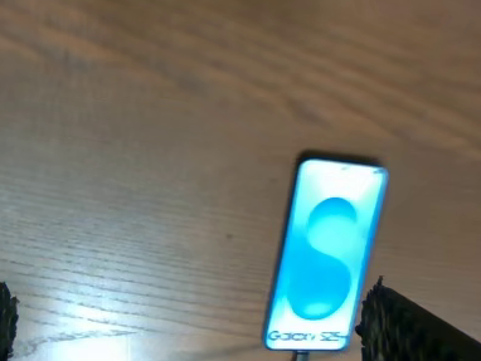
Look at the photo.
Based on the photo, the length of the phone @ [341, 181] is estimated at one hundred fifty-nine millimetres.
